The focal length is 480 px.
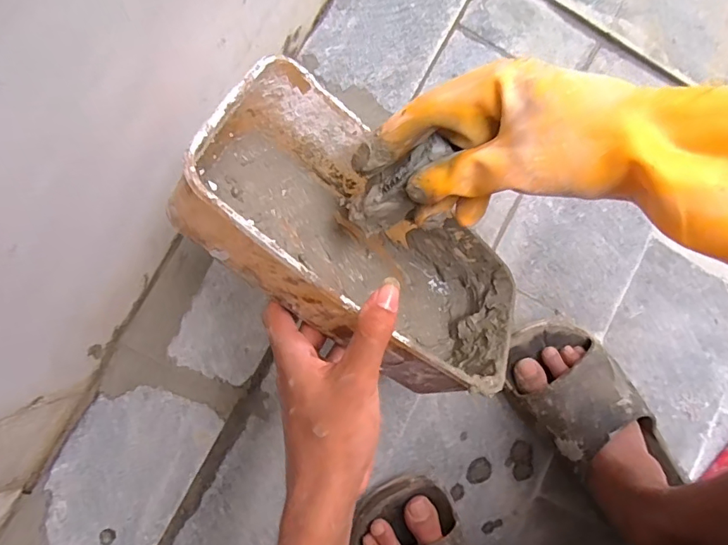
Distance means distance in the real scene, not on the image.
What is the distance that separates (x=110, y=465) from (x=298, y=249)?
0.27m

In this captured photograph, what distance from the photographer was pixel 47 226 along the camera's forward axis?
0.24 meters

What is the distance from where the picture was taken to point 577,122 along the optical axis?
235mm

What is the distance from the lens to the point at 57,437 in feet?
1.34

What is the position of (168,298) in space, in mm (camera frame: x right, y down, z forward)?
(-175, 23, 436)

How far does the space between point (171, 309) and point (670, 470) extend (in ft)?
1.66

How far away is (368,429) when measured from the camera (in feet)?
0.87

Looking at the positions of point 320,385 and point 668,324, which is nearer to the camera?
point 320,385

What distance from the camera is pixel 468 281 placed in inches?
16.11

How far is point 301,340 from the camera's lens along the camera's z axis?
0.987 ft

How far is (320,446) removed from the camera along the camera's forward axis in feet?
0.86

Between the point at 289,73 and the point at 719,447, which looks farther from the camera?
the point at 719,447

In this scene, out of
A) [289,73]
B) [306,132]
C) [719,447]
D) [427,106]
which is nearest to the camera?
[427,106]

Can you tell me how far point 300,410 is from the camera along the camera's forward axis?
0.896 feet

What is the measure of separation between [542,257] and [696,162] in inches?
11.40

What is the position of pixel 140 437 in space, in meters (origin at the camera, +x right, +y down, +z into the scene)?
(-0.197, 0.146, 0.428)

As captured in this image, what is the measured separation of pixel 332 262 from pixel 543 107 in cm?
17.9

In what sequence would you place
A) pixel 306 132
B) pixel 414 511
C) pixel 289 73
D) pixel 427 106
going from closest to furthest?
pixel 427 106, pixel 289 73, pixel 306 132, pixel 414 511

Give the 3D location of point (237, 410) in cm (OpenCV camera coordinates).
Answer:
(-11.6, 12.7, 44.7)

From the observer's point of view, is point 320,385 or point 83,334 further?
point 83,334

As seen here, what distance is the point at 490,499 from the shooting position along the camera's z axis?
0.48m

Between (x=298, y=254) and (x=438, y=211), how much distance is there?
10.2 cm

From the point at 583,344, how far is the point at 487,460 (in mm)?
150
